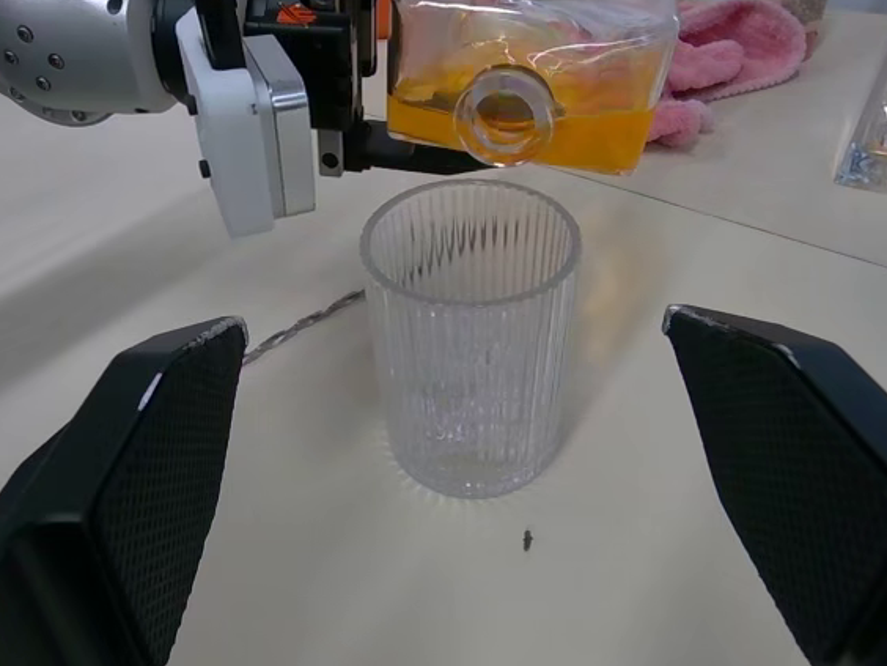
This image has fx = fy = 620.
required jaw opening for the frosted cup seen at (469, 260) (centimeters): 6.1
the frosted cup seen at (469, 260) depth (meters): 0.227
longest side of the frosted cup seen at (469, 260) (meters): 0.113
